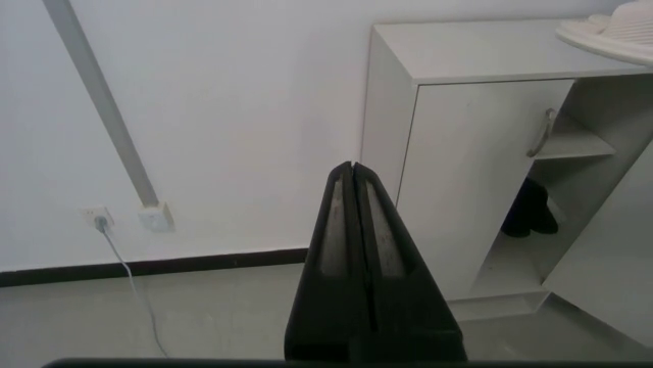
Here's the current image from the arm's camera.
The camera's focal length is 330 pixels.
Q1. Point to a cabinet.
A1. [469, 51]

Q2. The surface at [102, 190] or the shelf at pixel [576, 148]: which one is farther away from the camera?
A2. The surface at [102, 190] is the more distant one.

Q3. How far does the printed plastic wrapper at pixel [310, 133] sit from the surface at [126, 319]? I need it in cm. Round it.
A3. No printed plastic wrapper in view, so I can't say.

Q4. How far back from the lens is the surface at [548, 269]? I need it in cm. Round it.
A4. Its depth is about 94 centimetres.

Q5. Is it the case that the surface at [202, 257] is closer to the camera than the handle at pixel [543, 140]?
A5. no

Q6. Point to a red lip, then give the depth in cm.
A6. The camera can't see the red lip from here.

